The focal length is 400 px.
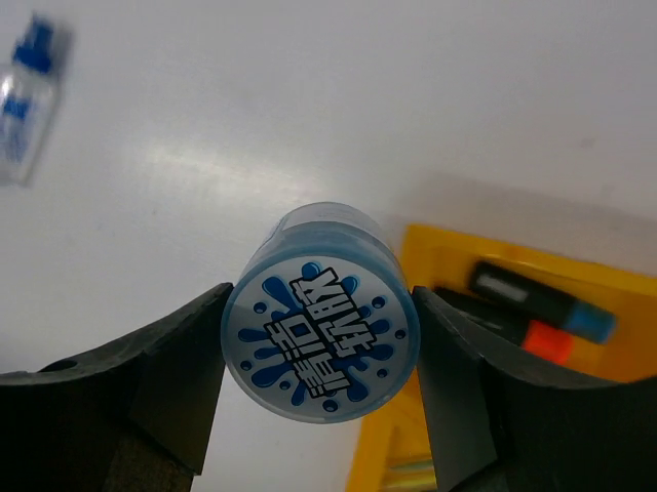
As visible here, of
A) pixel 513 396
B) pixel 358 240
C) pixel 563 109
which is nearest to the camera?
pixel 513 396

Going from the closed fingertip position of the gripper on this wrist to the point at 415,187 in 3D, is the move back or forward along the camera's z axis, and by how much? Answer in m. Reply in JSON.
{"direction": "forward", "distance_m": 0.153}

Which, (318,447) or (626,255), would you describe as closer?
(626,255)

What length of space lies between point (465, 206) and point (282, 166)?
0.14 meters

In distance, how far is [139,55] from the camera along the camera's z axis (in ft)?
1.00

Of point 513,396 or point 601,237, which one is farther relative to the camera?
point 601,237

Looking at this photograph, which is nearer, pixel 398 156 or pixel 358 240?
pixel 358 240

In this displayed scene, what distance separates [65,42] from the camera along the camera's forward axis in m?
0.31

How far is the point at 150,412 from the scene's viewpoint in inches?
3.22

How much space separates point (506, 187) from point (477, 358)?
0.25 m

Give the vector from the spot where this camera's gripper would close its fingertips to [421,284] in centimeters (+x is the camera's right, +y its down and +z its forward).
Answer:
(6.1, 0.8, 11.7)

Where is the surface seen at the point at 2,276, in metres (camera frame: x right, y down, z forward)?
(-0.278, 0.028, 0.331)

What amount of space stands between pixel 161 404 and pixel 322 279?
0.05m

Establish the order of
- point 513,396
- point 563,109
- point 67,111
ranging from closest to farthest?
point 513,396, point 563,109, point 67,111

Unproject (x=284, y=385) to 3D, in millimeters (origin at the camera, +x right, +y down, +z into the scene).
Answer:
(-17, 46, 131)

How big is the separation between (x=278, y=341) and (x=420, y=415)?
17.3 centimetres

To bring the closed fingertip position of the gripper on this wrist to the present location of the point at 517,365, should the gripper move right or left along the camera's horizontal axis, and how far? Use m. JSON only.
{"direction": "right", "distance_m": 0.040}

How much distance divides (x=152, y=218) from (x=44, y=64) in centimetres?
13.7

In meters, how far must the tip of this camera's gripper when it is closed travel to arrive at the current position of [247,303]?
0.04

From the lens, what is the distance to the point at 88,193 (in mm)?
319

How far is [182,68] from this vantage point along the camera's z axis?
12.02 inches

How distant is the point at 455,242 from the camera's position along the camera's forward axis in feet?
0.80

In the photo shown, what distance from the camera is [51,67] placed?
307 millimetres

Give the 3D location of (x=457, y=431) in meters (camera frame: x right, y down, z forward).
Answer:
(0.026, 0.042, 0.088)

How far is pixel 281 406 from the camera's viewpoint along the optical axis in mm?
133

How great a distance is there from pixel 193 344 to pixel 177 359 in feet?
0.04

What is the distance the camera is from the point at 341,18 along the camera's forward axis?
0.966 feet
